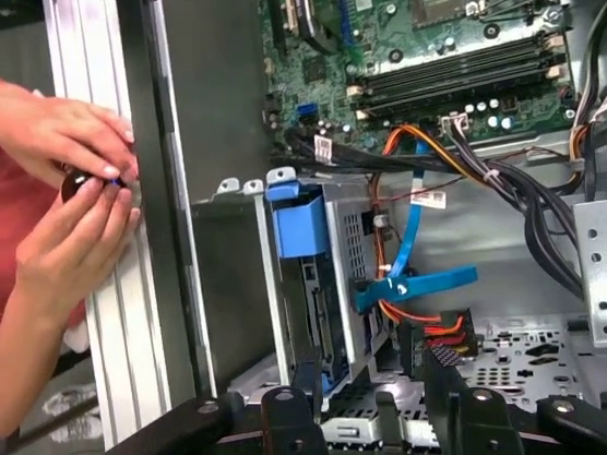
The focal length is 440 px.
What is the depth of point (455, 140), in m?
0.296
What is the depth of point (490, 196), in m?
0.348
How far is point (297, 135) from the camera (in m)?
0.331
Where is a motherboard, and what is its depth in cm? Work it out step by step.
Position in the image: (430, 30)
Endpoints: (263, 41), (564, 41)
Span in the image = 564 − 263 = 301 px
Physical span ≈ 24.9 cm
Distance = focal length × physical span ÷ span in the image = 440 × 24.9 ÷ 301 = 36.4 cm
